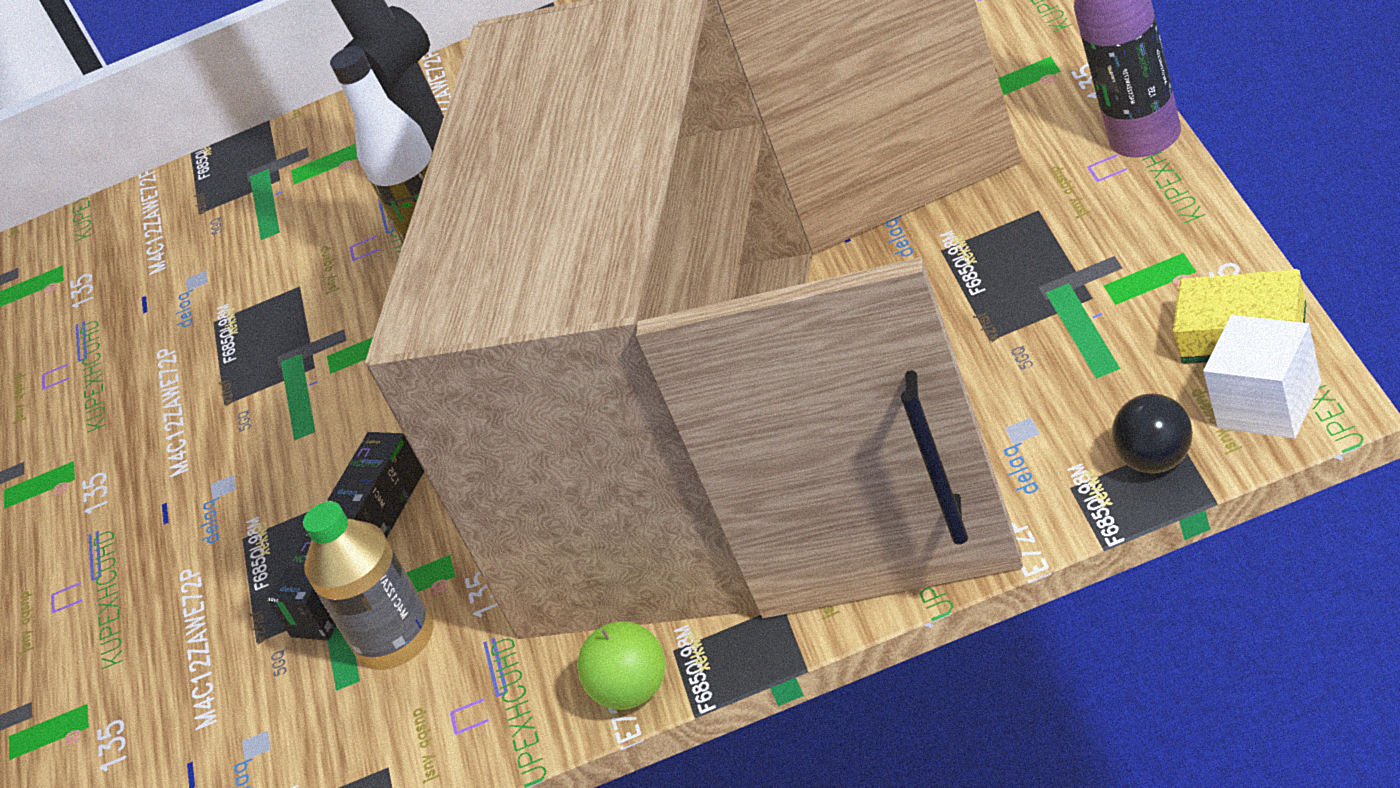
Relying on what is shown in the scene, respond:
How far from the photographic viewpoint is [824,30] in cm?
196.2

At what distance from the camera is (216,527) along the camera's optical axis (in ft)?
6.823

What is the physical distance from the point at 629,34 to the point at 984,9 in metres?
0.500

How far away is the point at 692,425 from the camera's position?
66.01 inches

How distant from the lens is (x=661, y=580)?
1.805 metres

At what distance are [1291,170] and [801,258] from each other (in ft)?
4.080

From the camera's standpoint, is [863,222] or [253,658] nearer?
[253,658]

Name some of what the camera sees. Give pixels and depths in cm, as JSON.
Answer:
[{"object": "ball", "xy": [1152, 433], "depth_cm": 175.1}, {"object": "block", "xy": [1262, 376], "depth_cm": 174.4}]

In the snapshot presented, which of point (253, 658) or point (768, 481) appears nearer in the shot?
point (768, 481)

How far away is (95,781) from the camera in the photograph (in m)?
1.904

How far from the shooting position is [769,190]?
204.1cm

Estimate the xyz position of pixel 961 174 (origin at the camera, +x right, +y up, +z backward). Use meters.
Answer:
(0.217, 0.182, -2.081)

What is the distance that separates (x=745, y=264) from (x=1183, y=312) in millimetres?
408

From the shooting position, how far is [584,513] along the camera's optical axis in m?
1.765

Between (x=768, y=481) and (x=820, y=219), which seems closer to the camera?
(x=768, y=481)

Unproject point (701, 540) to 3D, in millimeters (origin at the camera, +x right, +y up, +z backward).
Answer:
(1, -103, -1769)

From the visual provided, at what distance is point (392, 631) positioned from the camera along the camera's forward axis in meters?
1.870

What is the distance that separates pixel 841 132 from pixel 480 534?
0.472 meters
